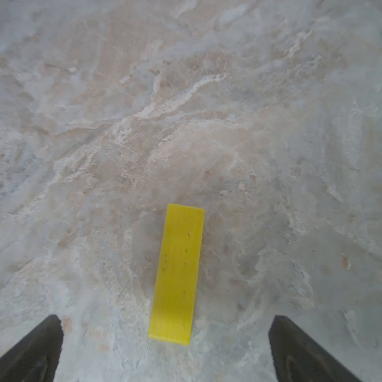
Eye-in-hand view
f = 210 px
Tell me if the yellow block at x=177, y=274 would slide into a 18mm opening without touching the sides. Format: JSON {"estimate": false}
